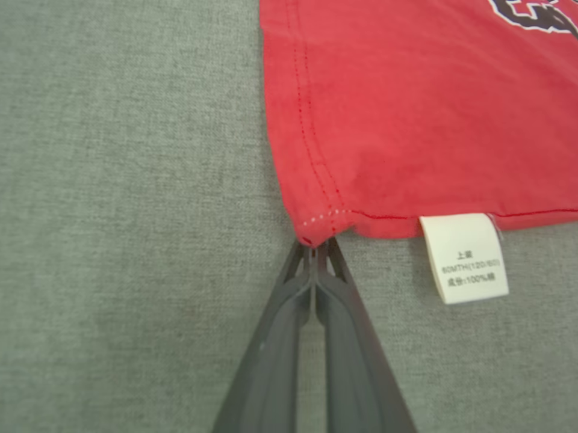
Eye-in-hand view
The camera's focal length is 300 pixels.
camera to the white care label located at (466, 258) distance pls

9.5 cm

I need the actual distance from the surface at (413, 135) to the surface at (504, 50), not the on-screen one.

8.8 cm

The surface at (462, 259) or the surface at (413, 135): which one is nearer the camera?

the surface at (462, 259)

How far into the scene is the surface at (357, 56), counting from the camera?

12.5 cm

